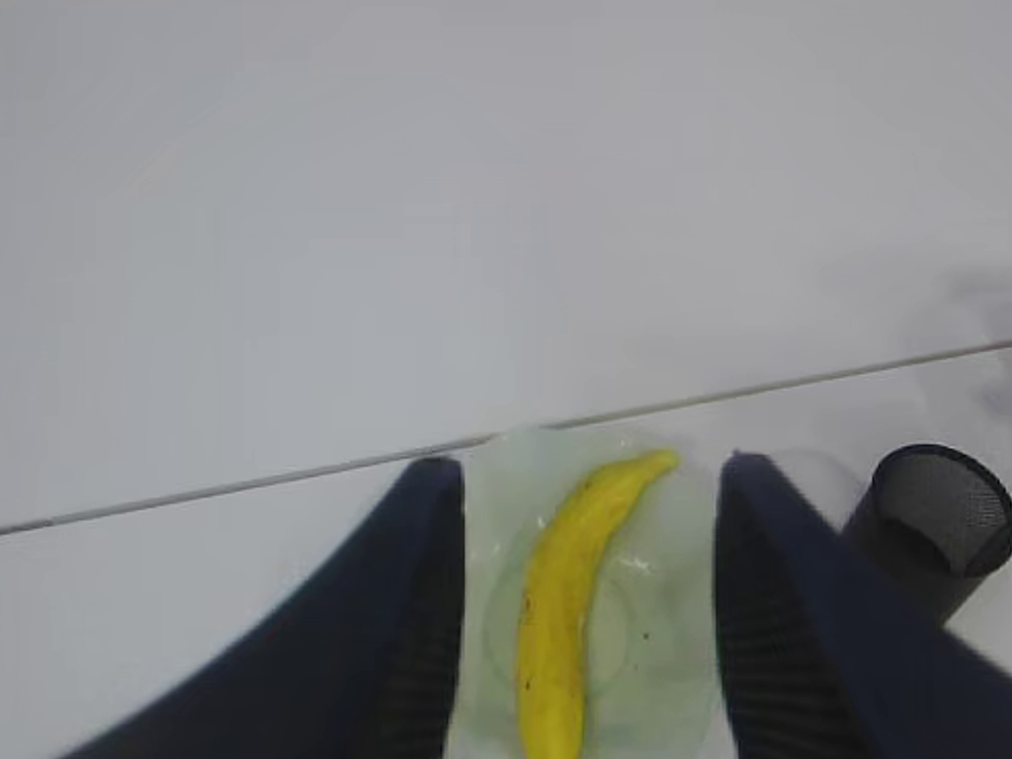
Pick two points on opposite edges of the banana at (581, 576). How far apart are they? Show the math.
True size ≈ 17.2 cm
Opposite edges: (524, 746), (620, 462)
Apparent size = √((620 − 524)² + (746 − 462)²) = 300 px
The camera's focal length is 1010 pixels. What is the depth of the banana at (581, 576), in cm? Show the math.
Distance = focal length × true size ÷ apparent size = 1010 × 17.2 ÷ 300 = 57.9 cm
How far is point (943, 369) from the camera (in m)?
0.769
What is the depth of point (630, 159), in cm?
89.0
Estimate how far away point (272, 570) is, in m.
0.637
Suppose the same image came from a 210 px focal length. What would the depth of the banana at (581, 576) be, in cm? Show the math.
Distance = focal length × true size ÷ apparent size = 210 × 17.2 ÷ 300 = 12.0 cm
